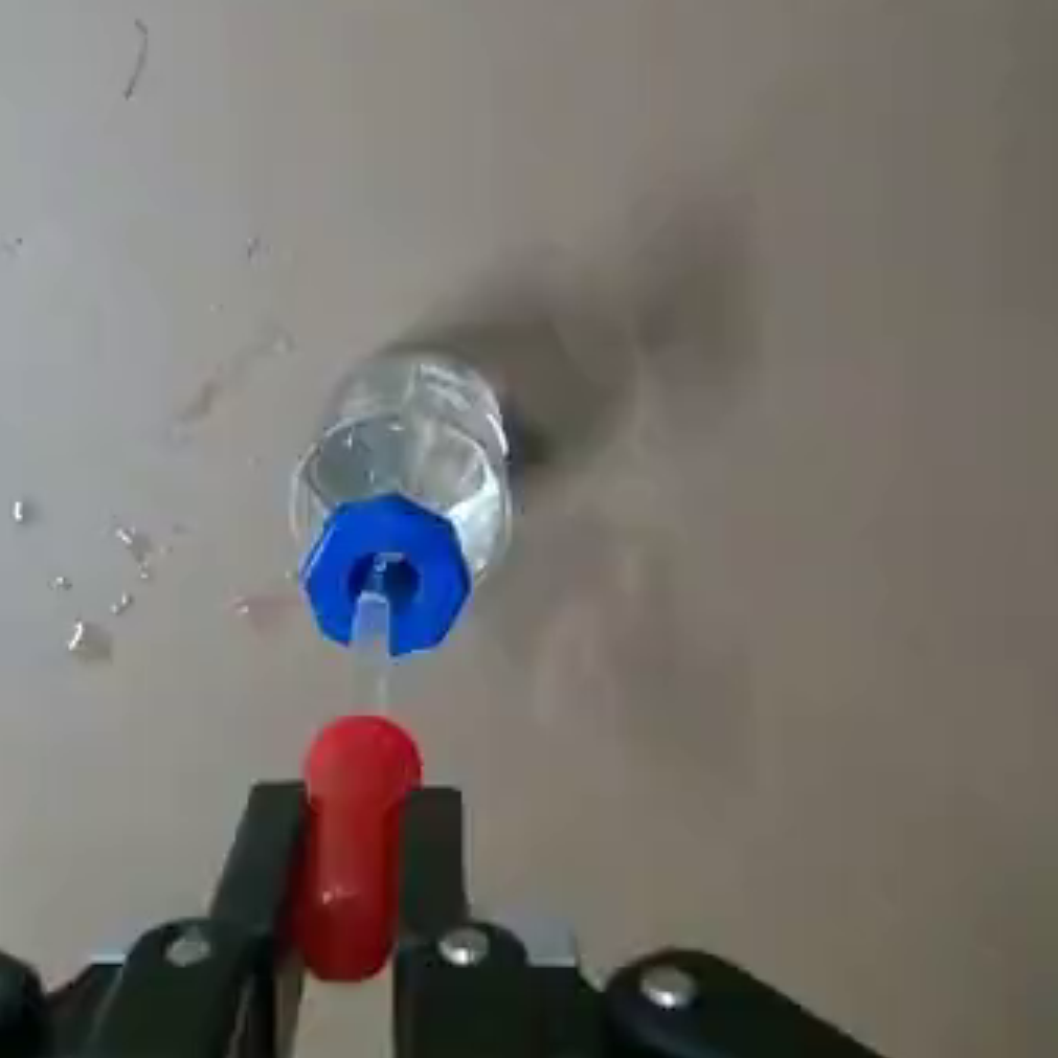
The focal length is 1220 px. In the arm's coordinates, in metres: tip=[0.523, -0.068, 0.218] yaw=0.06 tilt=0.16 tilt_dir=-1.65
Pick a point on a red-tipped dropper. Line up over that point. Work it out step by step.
Red-tipped dropper: pixel (353, 842)
Where the gripper would land: (401, 534)
Gap right in the image ≈ 0.001 m
Gap up in the image ≈ 0.009 m, ignoring height (the point only appears below the landing spot because of the viewpoint)
Image right, in the arm's axes = (cos(yaw), sin(yaw)) = (cos(0.06), sin(0.06)) = (0.998, 0.060)
Image up, in the arm's axes = (-sin(yaw), cos(yaw)) = (-0.060, 0.998)
Move = gap right · image right + gap up · image up = 0.001 · (0.998, 0.060) + 0.009 · (-0.060, 0.998) = (0.000, 0.009) m
Goal = tip + move = (0.523, -0.068) + (0.000, 0.009) = (0.523, -0.059) m
Length of the move = √(0.000² + 0.009²) = 0.009 m
Lined up before moving (within 0.02 m)? 0.009 < 0.02, so yes
